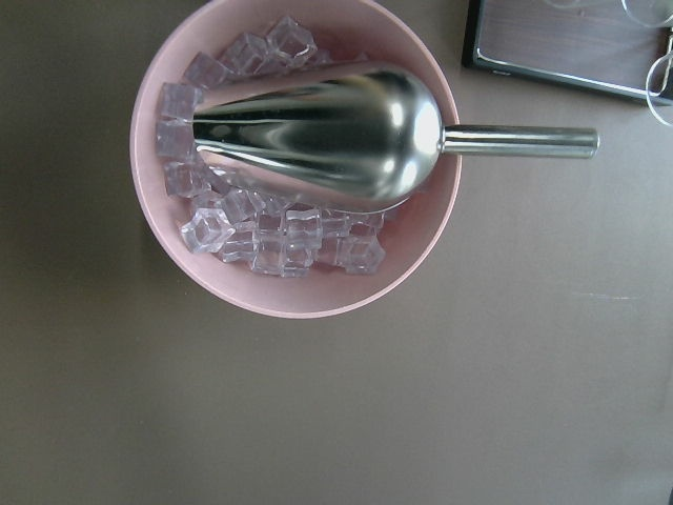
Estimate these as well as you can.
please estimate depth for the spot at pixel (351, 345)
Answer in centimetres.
42.2
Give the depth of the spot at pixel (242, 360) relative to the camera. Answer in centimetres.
40.0
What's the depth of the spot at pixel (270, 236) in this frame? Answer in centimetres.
33.6
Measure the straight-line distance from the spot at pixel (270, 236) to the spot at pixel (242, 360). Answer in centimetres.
12.3
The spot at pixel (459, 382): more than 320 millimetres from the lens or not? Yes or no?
yes
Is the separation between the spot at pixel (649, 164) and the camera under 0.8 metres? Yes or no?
yes
